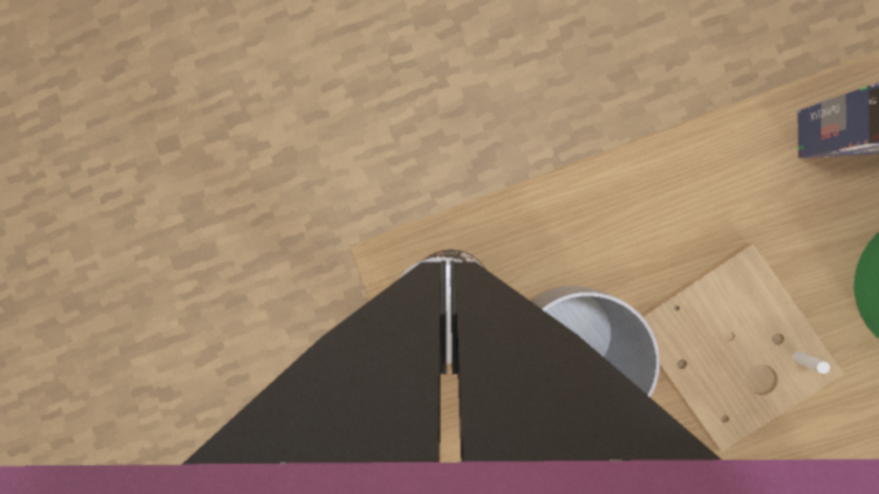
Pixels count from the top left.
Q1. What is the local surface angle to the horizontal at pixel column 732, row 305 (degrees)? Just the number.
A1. 0

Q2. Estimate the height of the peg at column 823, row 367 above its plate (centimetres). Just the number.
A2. 4

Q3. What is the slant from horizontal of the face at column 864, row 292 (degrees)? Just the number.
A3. 90

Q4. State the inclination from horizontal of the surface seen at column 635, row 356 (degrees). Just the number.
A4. 87

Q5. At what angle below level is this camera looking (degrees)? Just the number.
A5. 85

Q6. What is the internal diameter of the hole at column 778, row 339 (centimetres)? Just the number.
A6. 1

